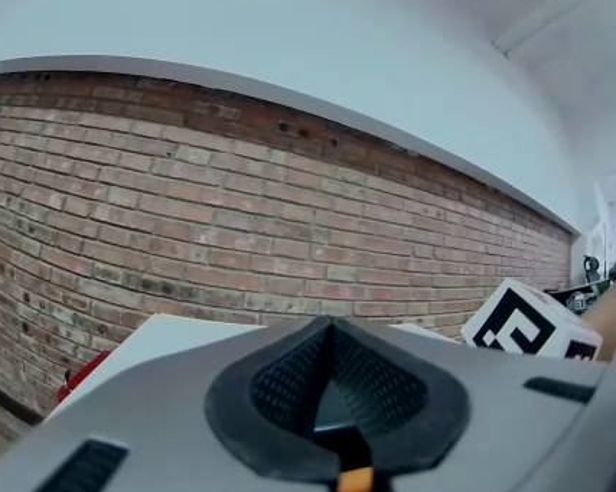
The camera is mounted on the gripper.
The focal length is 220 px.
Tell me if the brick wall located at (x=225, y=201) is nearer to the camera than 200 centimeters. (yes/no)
Yes.
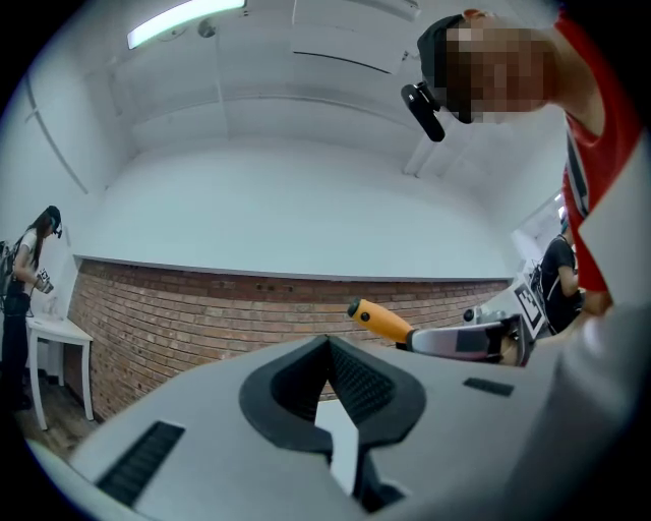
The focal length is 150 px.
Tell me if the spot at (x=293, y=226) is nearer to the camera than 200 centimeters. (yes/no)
Yes.
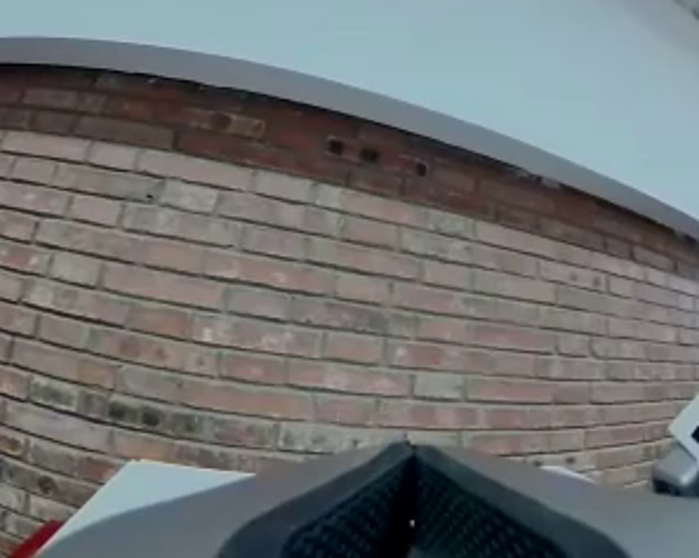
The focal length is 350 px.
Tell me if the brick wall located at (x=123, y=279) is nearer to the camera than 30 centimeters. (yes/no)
No.
